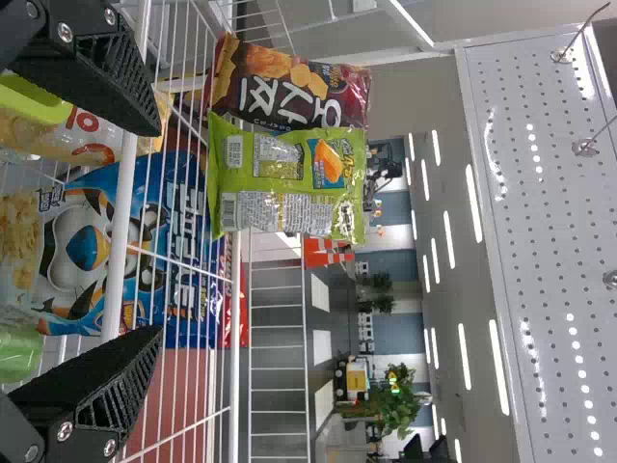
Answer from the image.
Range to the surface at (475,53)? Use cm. The z-distance from the camera to the surface at (475,53) is 57.1 cm.
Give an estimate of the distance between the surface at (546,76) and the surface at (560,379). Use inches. The straight-line distance between the surface at (546,76) and the surface at (560,379) is 16.1 in.
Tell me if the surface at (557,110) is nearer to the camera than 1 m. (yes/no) yes
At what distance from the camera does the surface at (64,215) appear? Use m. The distance between the lens and the surface at (64,215) is 0.474 m.
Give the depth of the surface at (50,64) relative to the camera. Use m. From the lens, the surface at (50,64) is about 0.107 m away.
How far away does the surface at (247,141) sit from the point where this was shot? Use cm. The surface at (247,141) has a depth from the camera of 47.0 cm.
